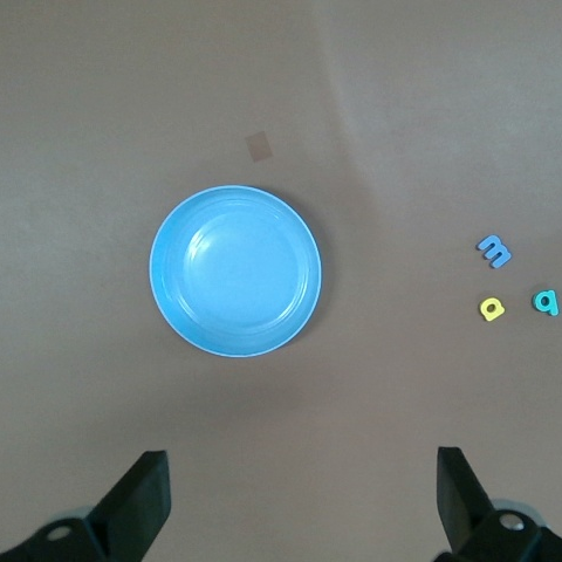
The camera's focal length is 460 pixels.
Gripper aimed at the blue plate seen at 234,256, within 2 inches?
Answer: No
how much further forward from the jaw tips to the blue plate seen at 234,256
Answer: 37.7 centimeters
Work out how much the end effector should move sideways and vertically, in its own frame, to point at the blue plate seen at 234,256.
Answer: Left: 10.7 centimeters, then up: 6.4 centimeters
